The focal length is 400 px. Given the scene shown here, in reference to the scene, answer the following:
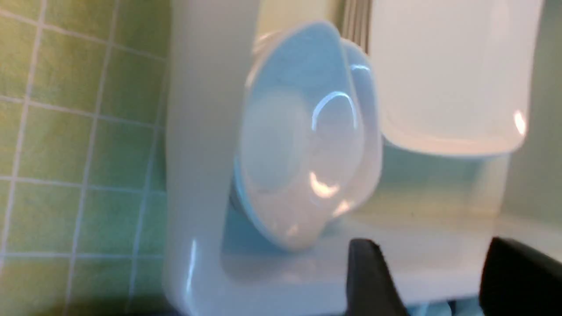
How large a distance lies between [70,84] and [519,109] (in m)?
0.479

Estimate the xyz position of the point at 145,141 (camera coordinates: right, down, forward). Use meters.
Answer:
(-0.104, -0.018, 0.289)

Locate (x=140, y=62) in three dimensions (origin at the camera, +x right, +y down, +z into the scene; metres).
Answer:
(-0.104, -0.072, 0.281)

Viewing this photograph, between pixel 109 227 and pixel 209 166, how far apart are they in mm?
157

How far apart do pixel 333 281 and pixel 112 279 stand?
0.169 meters

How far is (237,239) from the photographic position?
0.255 meters

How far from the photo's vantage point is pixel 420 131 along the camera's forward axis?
0.402 meters

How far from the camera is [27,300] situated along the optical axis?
10.29 inches

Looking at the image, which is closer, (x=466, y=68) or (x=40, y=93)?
(x=40, y=93)

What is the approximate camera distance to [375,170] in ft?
0.933

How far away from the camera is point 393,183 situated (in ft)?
1.415

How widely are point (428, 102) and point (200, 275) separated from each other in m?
0.318

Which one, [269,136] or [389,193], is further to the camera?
[389,193]

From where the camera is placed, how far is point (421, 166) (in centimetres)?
45.0

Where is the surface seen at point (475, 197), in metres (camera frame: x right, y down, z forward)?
(0.241, 0.041, 0.519)

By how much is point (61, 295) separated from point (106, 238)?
0.046 m

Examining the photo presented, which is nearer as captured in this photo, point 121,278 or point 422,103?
point 121,278

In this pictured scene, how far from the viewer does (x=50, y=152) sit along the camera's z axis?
25.9 centimetres

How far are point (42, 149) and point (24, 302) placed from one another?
0.102 m

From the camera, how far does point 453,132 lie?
42.9cm

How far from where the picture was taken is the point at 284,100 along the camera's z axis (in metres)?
0.277
